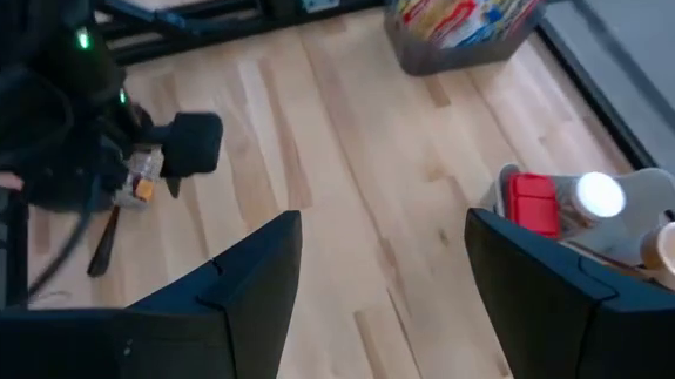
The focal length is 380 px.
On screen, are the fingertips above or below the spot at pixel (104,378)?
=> In the image, the fingertips are above the spot at pixel (104,378).
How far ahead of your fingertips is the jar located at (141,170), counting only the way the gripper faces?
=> About 305 mm, forward only.
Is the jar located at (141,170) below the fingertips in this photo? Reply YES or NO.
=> NO.
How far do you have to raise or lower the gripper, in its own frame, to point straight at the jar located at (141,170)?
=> Go 101 mm down.
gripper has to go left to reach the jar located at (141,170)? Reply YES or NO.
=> YES
